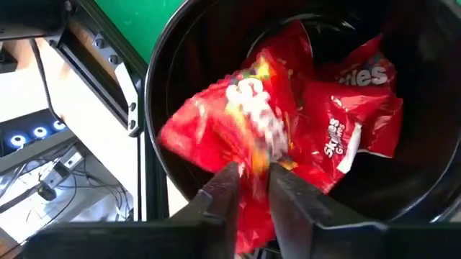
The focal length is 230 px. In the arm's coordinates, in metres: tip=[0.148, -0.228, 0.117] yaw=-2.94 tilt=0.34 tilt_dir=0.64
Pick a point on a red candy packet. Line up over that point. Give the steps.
Red candy packet: at (215, 123)
Where the gripper would land: (254, 172)
Error right in the picture ≈ -0.019 m
Error up in the picture ≈ 0.022 m
Picture right, in the arm's axes = (cos(yaw), sin(yaw)) = (cos(-2.94), sin(-2.94)) = (-0.980, -0.200)
Picture up, in the arm's axes = (-sin(yaw), cos(yaw)) = (0.200, -0.980)
Move = error right × picture right + error up × picture up = -0.019 × (-0.980, -0.200) + 0.022 × (0.200, -0.980) = (0.023, -0.018) m
Goal = tip + move = (0.148, -0.228) + (0.023, -0.018) = (0.171, -0.246) m
Length of the move = √(0.023² + (-0.018)²) = 0.029 m
Lined up to begin with (within 0.02 m)? 0.029 ≥ 0.02, so no
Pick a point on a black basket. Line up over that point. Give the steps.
Black basket: at (403, 179)
Where the gripper would land: (254, 172)
Error right in the picture ≈ 0.070 m
Error up in the picture ≈ -0.006 m
Picture right, in the arm's axes = (cos(yaw), sin(yaw)) = (cos(-2.94), sin(-2.94)) = (-0.980, -0.200)
Picture up, in the arm's axes = (-sin(yaw), cos(yaw)) = (0.200, -0.980)
Move = error right × picture right + error up × picture up = 0.070 × (-0.980, -0.200) + (-0.006) × (0.200, -0.980) = (-0.070, -0.008) m
Goal = tip + move = (0.148, -0.228) + (-0.070, -0.008) = (0.078, -0.236) m
Length of the move = √((-0.070)² + (-0.008)²) = 0.070 m
Lined up to begin with (within 0.02 m)? 0.070 ≥ 0.02, so no
